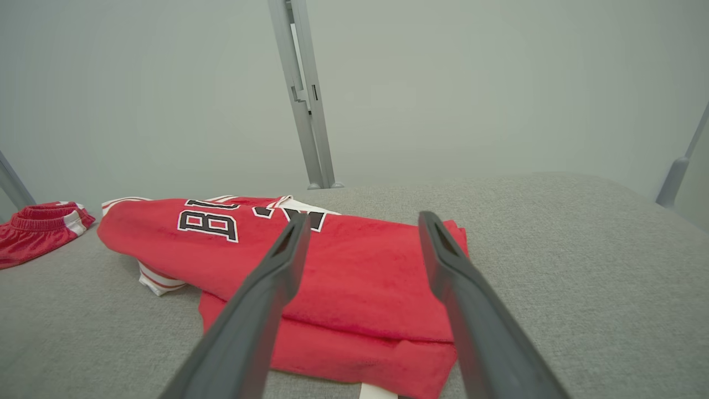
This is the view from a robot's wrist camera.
* **lens-to-surface at (498, 270) distance (centimetres):** 25.4
* **the surface at (337, 378) vs the surface at (170, 290) closest:** surface at (337, 378)
* **estimated depth of the surface at (524, 236) (centimetres):** 29.4
